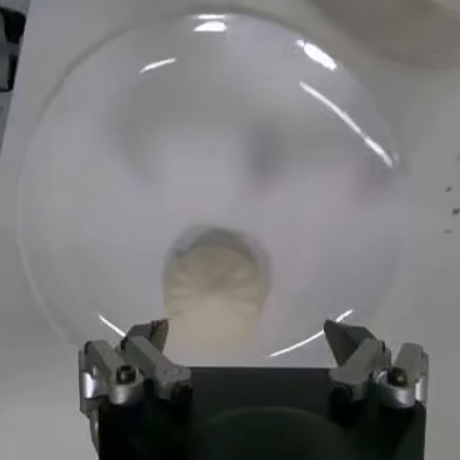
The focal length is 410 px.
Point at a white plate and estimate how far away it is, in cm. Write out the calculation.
Pixel: (211, 128)
Edge pixels: (20, 189), (395, 189)
Span in the image = 395 - 20 = 375 px
Physical span ≈ 30.8 cm
Depth = focal length * physical span / span in the image = 410 * 30.8 / 375 = 33.7 cm
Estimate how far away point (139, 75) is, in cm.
33.9
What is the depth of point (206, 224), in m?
0.352
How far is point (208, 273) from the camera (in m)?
0.331
